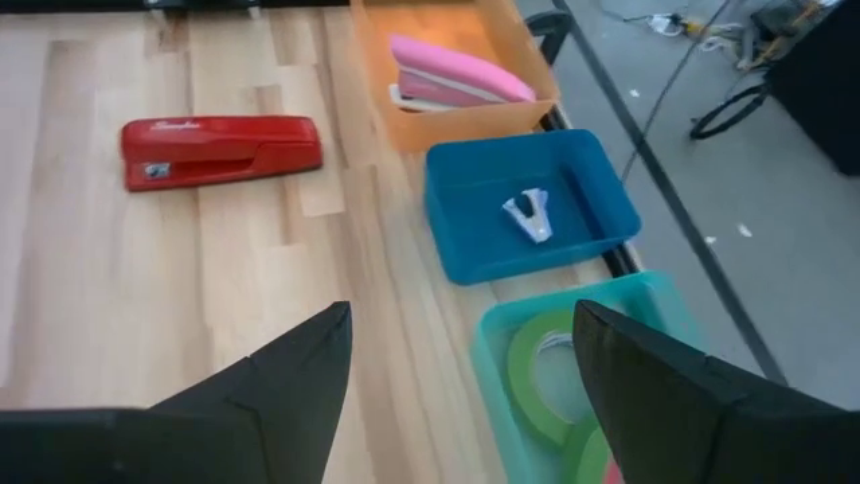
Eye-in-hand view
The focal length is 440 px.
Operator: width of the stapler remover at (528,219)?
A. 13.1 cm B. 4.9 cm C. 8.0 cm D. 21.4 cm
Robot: B. 4.9 cm
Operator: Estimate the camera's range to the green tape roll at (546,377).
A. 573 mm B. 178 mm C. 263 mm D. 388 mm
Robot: D. 388 mm
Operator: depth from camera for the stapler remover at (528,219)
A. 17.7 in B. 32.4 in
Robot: A. 17.7 in
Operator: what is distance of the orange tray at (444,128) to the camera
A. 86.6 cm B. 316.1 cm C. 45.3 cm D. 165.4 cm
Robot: C. 45.3 cm
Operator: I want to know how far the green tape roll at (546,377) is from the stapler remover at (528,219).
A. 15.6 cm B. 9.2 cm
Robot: A. 15.6 cm
